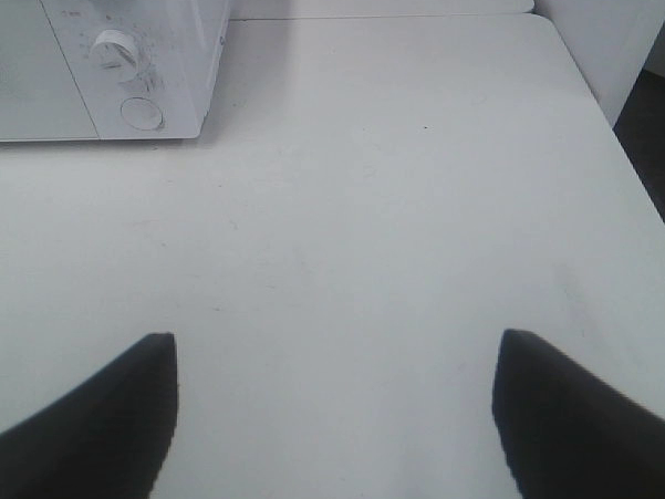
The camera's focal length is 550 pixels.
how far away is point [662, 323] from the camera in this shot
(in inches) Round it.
Roughly 16 in.
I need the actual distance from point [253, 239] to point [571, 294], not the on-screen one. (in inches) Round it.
It's about 10 in.
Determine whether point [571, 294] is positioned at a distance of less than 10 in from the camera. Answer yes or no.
No
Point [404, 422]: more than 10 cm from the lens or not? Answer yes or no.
Yes
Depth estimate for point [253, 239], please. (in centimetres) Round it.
It's about 46 cm away.
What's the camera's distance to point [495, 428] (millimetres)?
About 358 mm.
